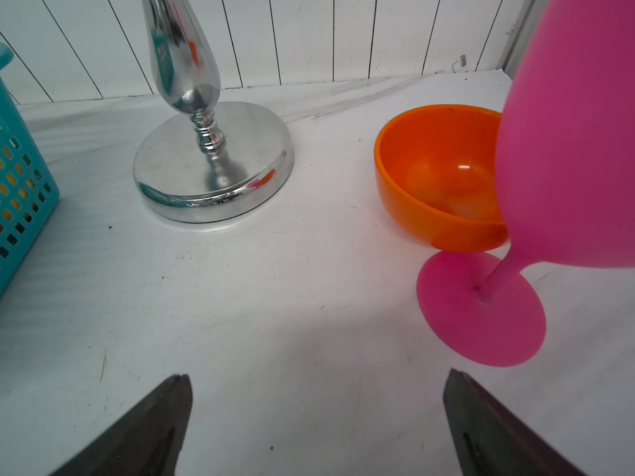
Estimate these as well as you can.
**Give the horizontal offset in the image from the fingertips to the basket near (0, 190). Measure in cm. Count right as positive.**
-22.3

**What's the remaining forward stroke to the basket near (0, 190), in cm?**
11.7

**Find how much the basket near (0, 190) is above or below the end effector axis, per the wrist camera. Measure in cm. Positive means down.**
-3.2

